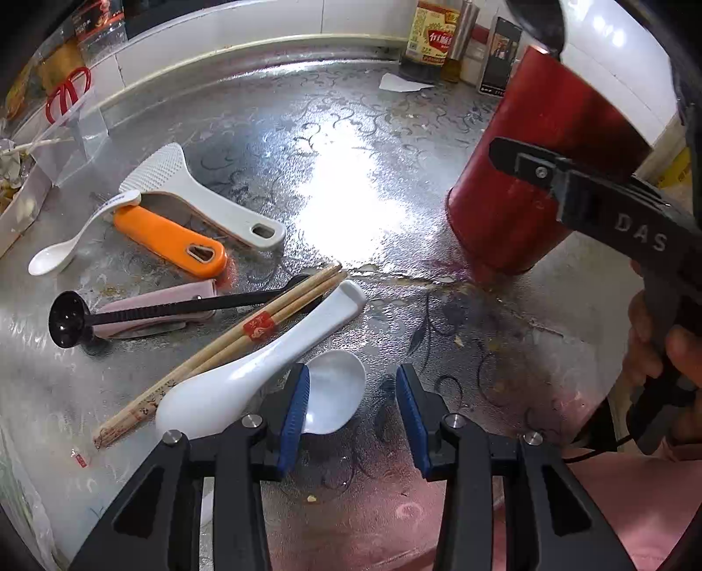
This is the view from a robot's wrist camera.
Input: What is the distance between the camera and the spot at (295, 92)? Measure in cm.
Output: 24.0 cm.
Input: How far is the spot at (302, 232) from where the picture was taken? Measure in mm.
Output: 165 mm.
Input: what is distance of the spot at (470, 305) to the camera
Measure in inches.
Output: 6.2 in.
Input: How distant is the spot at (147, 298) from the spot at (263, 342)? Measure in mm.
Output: 80 mm.
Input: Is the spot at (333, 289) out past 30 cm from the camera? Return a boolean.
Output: False
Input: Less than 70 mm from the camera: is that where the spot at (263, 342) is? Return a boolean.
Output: False
